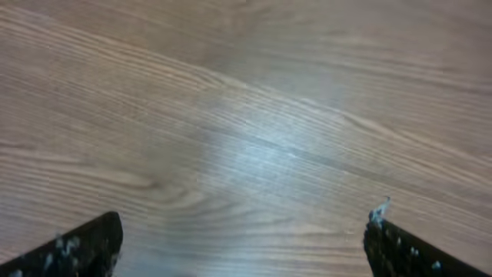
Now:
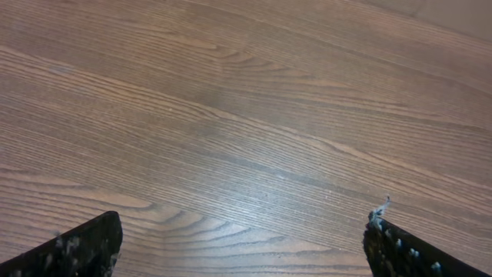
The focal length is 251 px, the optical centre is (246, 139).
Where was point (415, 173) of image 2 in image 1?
[446, 154]
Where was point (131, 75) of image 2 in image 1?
[124, 32]
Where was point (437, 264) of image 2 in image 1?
on the gripper
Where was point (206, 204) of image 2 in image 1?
[211, 183]
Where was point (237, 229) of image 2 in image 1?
[242, 210]
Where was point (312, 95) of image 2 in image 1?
[338, 56]
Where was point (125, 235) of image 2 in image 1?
[127, 214]
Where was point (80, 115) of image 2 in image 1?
[70, 82]
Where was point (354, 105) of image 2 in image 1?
[388, 71]
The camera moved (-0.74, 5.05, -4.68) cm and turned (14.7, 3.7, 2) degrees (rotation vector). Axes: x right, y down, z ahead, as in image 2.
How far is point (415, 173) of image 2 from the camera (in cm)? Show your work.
Match in image 1: (446, 154)
Lens distortion: small
Corrected for the turn = (446, 154) rotated by (-14.7, -3.7, -2) degrees = (430, 212)
Disparity in y = 212 - 173 = 39 px
Pixels from centre = 212 - 139 = 73 px
Depth = (focal length · move down - pixels from centre · move ahead) / disparity = (251 · 5.05 - 73 · (-4.68)) / 39 = (1267.55 - (-341.64)) / 39 = 1609.19 / 39 = 41.3 cm
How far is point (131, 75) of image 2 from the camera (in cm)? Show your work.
Match in image 1: (124, 32)
Lens distortion: small
Corrected for the turn = (124, 32) rotated by (-14.7, -3.7, -2) degrees = (110, 104)
Disparity in y = 104 - 75 = 29 px
Pixels from centre = 104 - 139 = -35 px
Depth = (focal length · move down - pixels from centre · move ahead) / disparity = (251 · 5.05 - (-35) · (-4.68)) / 29 = (1267.55 - 163.8) / 29 = 1103.75 / 29 = 38.1 cm
